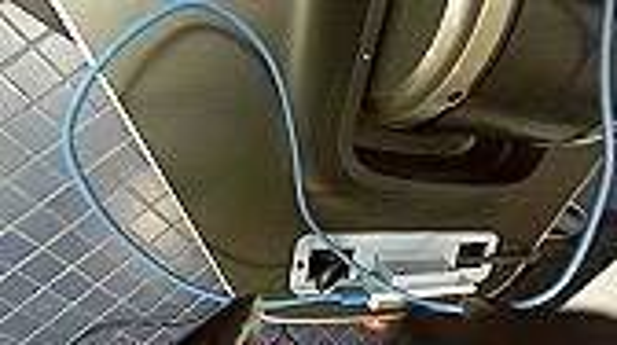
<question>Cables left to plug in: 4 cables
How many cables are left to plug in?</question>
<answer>There are 4 cables left to plug in.</answer>
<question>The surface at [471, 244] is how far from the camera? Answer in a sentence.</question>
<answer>From the viewpoint of this photo, the surface at [471, 244] is 0.318 m away.</answer>
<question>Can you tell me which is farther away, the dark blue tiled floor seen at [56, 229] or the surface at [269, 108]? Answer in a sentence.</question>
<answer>In terms of distance to the camera, between the dark blue tiled floor seen at [56, 229] and the surface at [269, 108] the larger belongs to the dark blue tiled floor seen at [56, 229].</answer>
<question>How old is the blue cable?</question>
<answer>The photo can't tell.</answer>
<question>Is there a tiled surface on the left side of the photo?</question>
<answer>Yes, there is a tiled surface on the left.</answer>
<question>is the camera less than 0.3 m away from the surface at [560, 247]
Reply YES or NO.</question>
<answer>NO</answer>
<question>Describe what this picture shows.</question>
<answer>A blue cable loops in front of a dark panel with a light grey socket plate, above a blue-grey tiled surface with pale lines.</answer>
